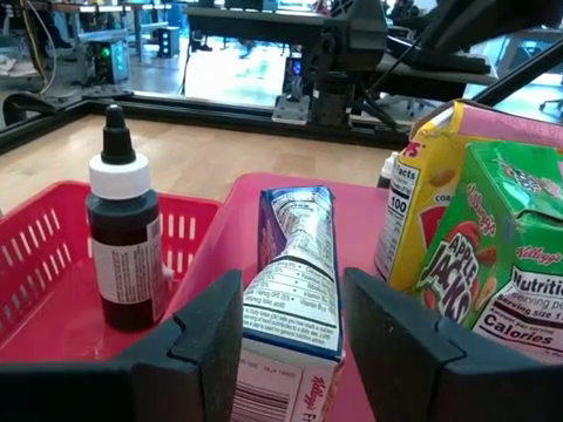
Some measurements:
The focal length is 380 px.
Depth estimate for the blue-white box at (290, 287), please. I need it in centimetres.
about 13.5 centimetres

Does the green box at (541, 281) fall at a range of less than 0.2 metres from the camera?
yes

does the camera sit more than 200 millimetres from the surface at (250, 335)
no

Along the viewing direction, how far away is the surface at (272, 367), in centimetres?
about 12.2 centimetres

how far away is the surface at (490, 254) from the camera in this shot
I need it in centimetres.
about 12.7 centimetres

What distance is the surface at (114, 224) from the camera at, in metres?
about 0.171 metres

